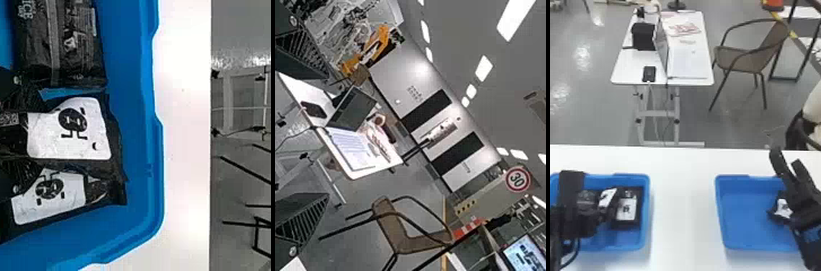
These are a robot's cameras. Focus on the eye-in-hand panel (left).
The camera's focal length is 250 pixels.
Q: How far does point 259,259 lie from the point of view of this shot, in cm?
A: Point 259,259 sits about 250.6 cm away.
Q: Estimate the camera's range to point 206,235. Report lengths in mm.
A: Point 206,235 sits about 453 mm away.
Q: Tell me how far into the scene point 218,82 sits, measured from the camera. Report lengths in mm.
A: The camera is 1686 mm from point 218,82.
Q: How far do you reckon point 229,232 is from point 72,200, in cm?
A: Somewhere around 214.7 cm.
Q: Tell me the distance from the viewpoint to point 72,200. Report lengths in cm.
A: 23.8 cm.
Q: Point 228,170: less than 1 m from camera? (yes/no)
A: No.
